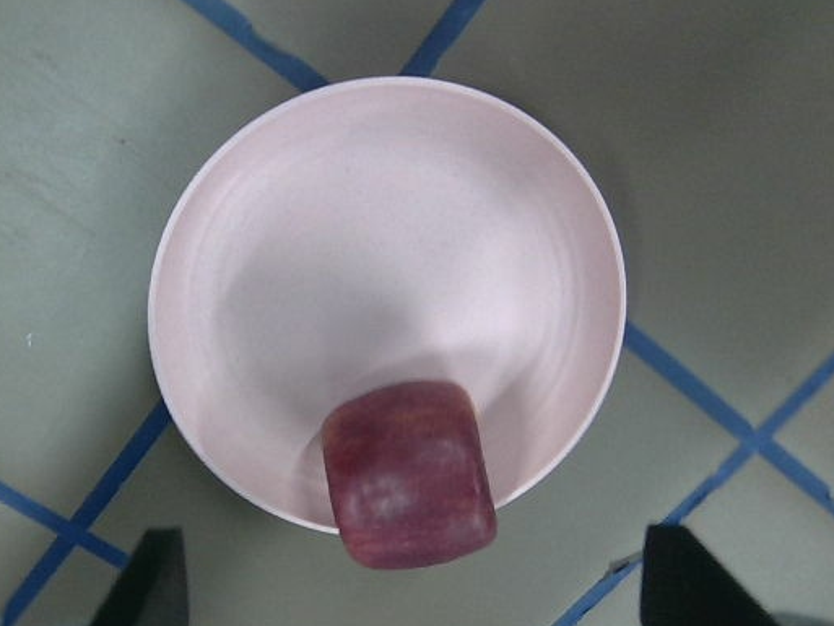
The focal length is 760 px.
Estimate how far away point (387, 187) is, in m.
0.32
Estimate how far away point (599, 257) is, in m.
0.31
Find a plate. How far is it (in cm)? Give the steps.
Pixel: (392, 230)
Edges: (150, 334), (621, 264)
Size in the image = √((621 - 150)² + (334 - 264)²) = 476 px
Physical size ≈ 19.2 cm
Depth = focal length · physical size / size in the image = 760 · 19.2 / 476 = 30.7 cm
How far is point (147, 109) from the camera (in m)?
0.30
